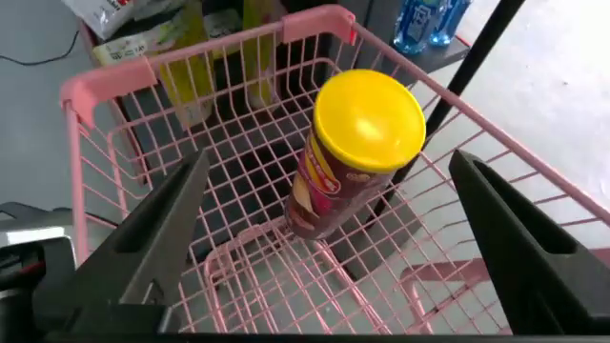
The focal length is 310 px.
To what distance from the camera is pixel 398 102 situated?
0.214 metres

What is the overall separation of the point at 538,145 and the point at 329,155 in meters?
1.391

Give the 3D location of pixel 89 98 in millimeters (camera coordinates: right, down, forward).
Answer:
(-197, -65, 290)

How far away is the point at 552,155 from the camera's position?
47.95 inches

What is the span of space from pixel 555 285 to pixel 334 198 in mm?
176

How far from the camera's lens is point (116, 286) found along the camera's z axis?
70 mm

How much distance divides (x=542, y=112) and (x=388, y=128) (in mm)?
1488

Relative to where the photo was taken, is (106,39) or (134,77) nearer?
(134,77)

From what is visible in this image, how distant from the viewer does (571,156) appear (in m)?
1.213

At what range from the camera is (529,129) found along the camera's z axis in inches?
50.43

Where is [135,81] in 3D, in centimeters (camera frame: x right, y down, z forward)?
(-16.2, -8.6, 30.6)

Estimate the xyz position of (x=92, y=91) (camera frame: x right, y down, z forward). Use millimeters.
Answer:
(-194, -72, 291)

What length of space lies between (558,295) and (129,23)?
747 millimetres

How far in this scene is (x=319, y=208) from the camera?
0.271 metres

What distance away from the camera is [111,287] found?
0.070 meters

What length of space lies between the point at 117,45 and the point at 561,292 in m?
0.665

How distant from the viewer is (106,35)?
598 millimetres

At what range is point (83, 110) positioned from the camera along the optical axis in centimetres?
28.1

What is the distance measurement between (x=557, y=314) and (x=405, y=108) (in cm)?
16.0
